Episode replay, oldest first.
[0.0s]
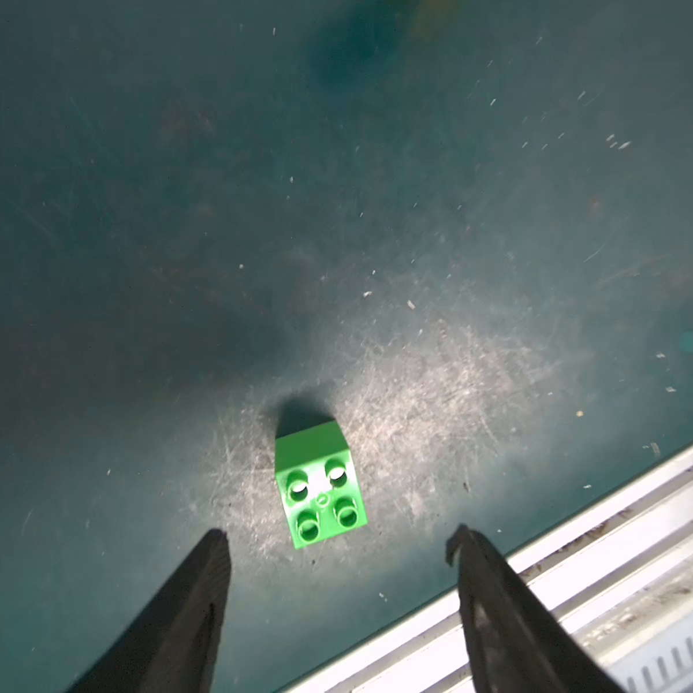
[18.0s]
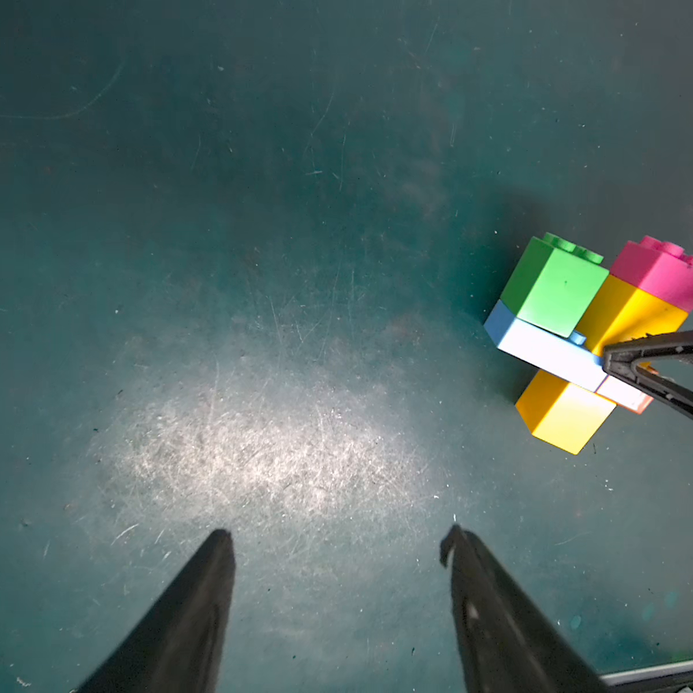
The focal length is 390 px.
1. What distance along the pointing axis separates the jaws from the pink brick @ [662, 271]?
0.128 metres.
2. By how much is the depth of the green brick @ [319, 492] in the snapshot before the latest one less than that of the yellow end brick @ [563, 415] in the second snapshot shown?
0.078 metres.
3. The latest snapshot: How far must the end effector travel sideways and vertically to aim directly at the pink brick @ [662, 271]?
0.163 metres to the right, 0.027 metres up.
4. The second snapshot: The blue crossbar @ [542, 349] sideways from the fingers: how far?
0.110 metres to the right.
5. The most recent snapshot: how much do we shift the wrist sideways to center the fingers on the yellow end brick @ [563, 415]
0.131 metres to the right.
